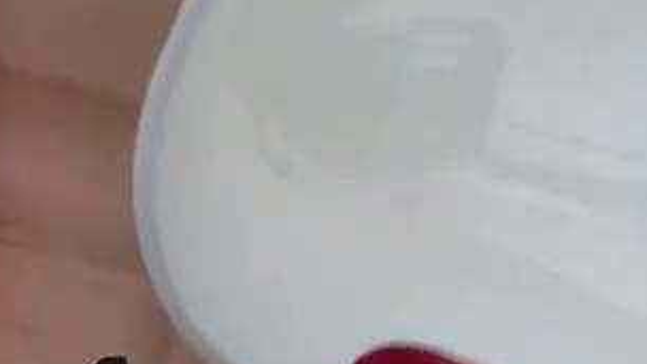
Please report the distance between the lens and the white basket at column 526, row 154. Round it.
8 inches
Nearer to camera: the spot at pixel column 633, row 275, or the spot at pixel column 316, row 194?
The spot at pixel column 316, row 194
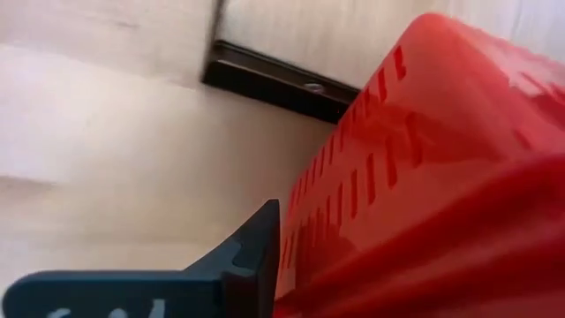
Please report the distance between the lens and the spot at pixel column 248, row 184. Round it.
5 inches
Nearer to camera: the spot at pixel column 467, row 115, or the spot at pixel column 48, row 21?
The spot at pixel column 467, row 115
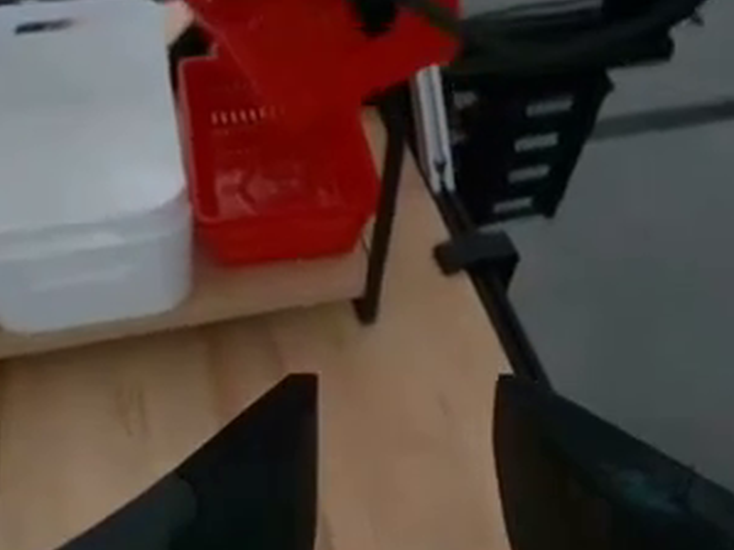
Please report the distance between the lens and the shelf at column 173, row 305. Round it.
19 inches
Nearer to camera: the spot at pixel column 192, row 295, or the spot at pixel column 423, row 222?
The spot at pixel column 192, row 295
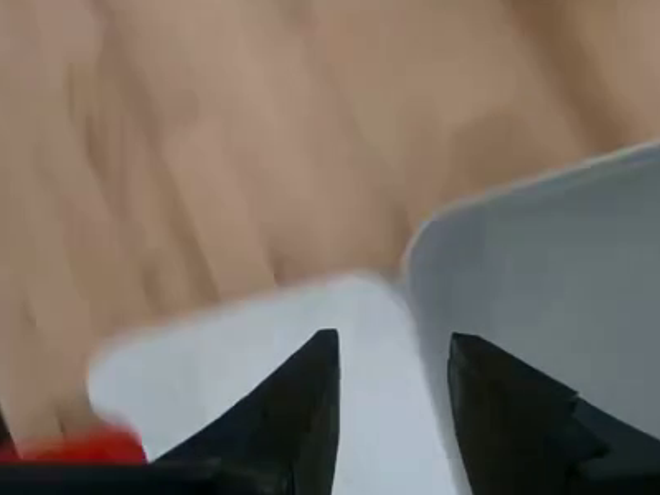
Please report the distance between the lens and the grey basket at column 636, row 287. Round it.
12 inches
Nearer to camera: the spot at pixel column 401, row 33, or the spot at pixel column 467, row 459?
The spot at pixel column 467, row 459
